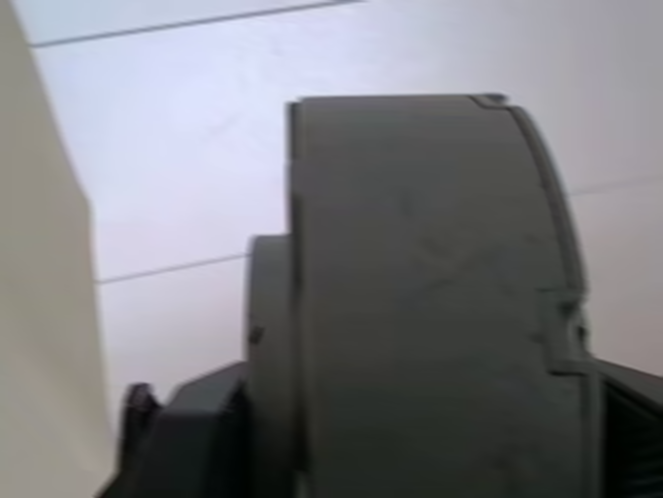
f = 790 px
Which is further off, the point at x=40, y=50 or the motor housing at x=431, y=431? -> point at x=40, y=50
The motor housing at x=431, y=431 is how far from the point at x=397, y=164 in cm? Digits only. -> 3.4
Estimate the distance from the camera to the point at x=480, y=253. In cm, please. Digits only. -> 8.8
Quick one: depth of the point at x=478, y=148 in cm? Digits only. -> 9.8
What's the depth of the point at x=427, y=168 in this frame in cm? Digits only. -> 9.5
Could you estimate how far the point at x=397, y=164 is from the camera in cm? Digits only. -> 9.5
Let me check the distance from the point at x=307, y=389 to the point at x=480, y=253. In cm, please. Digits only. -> 2.5
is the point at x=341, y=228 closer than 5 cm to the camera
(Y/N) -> N
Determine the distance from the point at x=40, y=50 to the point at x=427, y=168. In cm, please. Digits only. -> 73.9
